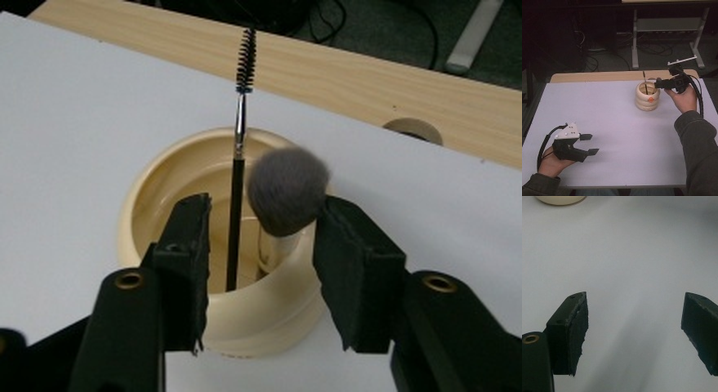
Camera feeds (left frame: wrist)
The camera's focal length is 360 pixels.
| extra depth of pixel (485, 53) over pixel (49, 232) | 38.9 inches. |
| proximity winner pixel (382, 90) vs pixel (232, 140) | Pixel (232, 140). |
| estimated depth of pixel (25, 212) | 11.3 inches. |
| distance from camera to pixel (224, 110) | 12.3 inches. |
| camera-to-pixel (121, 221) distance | 6.0 inches. |
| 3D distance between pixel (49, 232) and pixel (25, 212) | 1.5 inches. |
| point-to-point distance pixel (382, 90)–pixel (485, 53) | 46.9 inches. |
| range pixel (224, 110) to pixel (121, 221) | 7.3 inches. |
